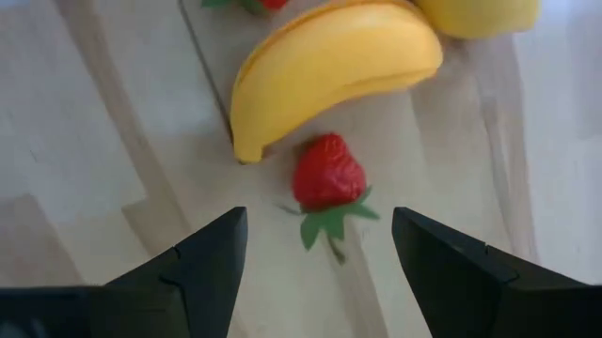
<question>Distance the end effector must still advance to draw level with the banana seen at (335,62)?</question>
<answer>About 2.3 centimeters, forward only.</answer>
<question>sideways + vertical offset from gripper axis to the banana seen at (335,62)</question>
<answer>Go 0.2 centimeters to the right and 5.3 centimeters up.</answer>
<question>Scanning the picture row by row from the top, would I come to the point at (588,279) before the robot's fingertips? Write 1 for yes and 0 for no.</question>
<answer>0.</answer>
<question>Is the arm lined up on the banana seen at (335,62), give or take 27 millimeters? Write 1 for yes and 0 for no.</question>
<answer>0</answer>
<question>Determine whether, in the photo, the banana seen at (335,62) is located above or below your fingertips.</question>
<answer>In the photo, the banana seen at (335,62) is above the fingertips.</answer>
